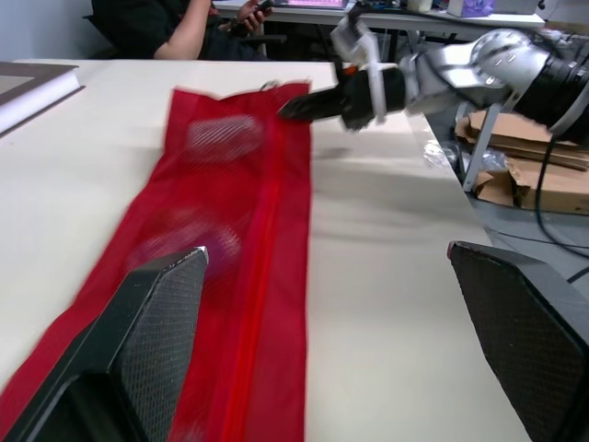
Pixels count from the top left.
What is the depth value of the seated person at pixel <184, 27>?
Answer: 97.7 cm
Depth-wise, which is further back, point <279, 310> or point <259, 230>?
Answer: Point <259, 230>
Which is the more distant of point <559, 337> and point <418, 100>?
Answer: Point <418, 100>
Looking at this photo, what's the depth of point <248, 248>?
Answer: 29.2 cm
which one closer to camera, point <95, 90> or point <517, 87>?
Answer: Point <517, 87>
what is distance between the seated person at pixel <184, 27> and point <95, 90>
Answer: 48.8 cm
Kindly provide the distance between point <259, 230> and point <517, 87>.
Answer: 26.6 cm
